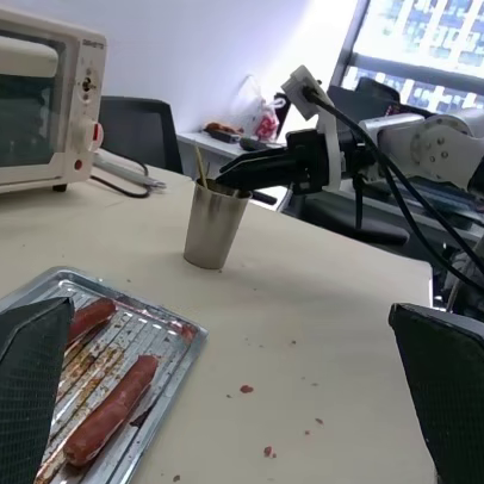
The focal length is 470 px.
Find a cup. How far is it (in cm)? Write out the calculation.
Location: (219, 205)
Edges: (190, 218), (235, 233)
Apparent size = √((235 − 190)² + (233 − 218)²) = 47 px
Real size ≈ 5.1 cm
Depth = focal length × real size ÷ apparent size = 470 × 5.1 ÷ 47 = 51.0 cm
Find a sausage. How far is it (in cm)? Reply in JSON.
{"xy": [103, 422], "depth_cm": 25.5}
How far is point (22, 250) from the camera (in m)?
0.446
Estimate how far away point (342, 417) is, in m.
0.328
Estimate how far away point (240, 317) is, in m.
0.428
